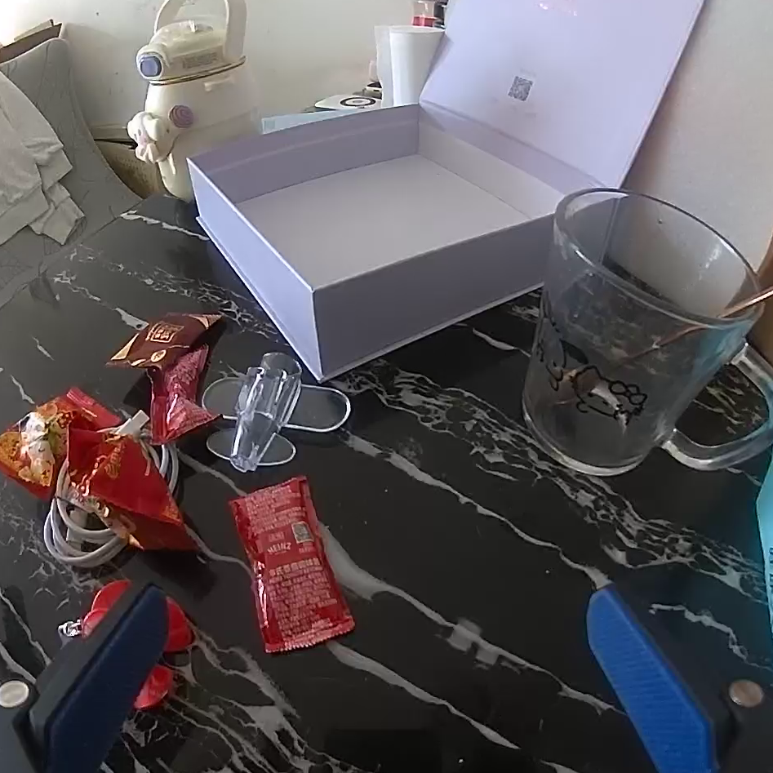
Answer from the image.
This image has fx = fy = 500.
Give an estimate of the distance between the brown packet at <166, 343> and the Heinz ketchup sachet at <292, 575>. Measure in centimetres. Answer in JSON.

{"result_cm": 15.1}

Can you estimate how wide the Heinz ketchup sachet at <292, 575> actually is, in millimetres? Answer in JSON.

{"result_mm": 33}

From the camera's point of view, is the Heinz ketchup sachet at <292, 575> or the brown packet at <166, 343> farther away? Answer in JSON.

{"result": "brown packet"}

